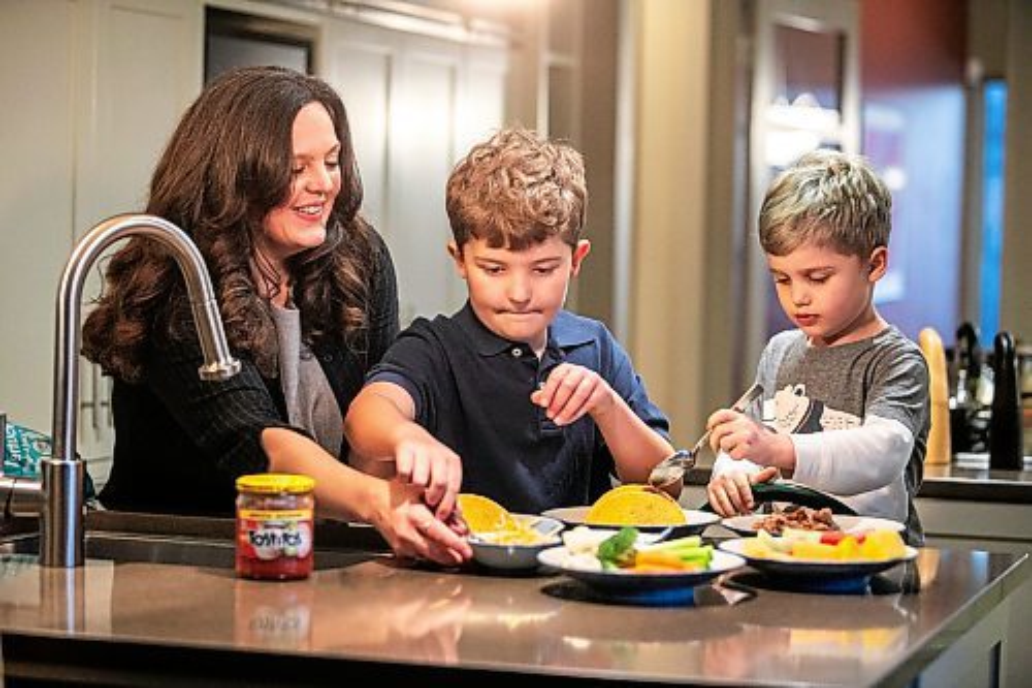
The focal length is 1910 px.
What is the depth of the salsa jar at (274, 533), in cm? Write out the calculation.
Edge pixels: (274, 473), (274, 580)
Real size ≈ 10.6 cm
Apparent size = 580 - 473 = 107 px
Depth = focal length * real size / apparent size = 1910 * 10.6 / 107 = 189.2 cm
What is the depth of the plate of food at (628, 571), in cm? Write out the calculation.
Edge pixels: (545, 549), (734, 571)
Real size ≈ 18.2 cm
Apparent size = sqrt((734 - 545)^2 + (571 - 549)^2) = 190 px
Depth = focal length * real size / apparent size = 1910 * 18.2 / 190 = 183.0 cm
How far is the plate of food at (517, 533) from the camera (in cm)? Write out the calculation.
Edge pixels: (457, 507), (560, 541)
Real size ≈ 11.4 cm
Apparent size = sqrt((560 - 457)^2 + (541 - 507)^2) = 108 px
Depth = focal length * real size / apparent size = 1910 * 11.4 / 108 = 201.6 cm
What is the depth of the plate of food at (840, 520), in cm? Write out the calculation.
Edge pixels: (723, 526), (899, 521)
Real size ≈ 19.5 cm
Apparent size = sqrt((899 - 723)^2 + (526 - 521)^2) = 176 px
Depth = focal length * real size / apparent size = 1910 * 19.5 / 176 = 211.6 cm
